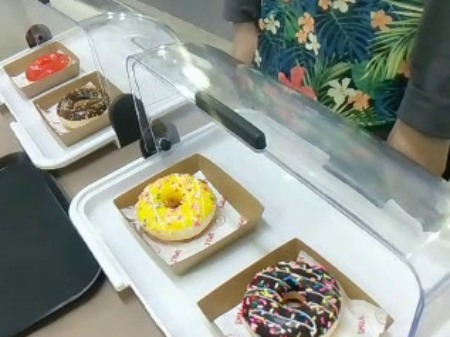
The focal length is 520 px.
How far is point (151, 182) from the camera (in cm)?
61.8
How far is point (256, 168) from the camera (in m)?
0.621
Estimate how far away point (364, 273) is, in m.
0.469
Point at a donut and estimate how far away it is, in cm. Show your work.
Position in the image: (293, 299)
Edge pixels: (242, 306), (339, 306)
Size in pixels = 339 − 242 = 97 px
Actual size ≈ 8.6 cm
Depth = focal length × actual size / size in pixels = 520 × 8.6 / 97 = 46.1 cm
